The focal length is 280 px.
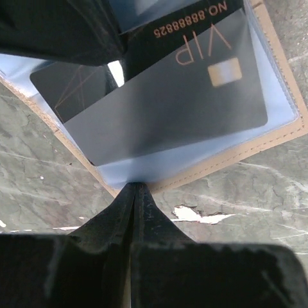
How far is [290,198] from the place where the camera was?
14.8 centimetres

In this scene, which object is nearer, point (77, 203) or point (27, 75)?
point (27, 75)

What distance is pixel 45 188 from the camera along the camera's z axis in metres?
0.163

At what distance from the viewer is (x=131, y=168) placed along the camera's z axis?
5.50 inches

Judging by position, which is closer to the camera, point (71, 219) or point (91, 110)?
point (91, 110)

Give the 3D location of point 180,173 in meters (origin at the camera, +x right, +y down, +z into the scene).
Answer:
(0.013, 0.010, 0.140)

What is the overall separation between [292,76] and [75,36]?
3.31 inches

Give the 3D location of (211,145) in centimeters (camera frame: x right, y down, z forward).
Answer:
(2.6, -0.4, 12.9)

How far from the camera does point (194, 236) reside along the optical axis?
0.174m

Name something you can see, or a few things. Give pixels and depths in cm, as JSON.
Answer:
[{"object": "black card marked VIP", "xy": [178, 103], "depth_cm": 11.6}, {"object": "tan card holder", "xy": [236, 152], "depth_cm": 13.2}]

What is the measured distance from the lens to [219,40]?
0.333 feet

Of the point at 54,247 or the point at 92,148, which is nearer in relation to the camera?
the point at 54,247

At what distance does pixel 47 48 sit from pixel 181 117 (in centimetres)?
6.0

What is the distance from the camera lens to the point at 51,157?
0.148m

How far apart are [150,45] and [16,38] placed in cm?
4.7

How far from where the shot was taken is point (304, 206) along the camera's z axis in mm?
150

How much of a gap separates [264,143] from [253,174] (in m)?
0.020

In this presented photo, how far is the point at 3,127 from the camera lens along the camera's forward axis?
140mm
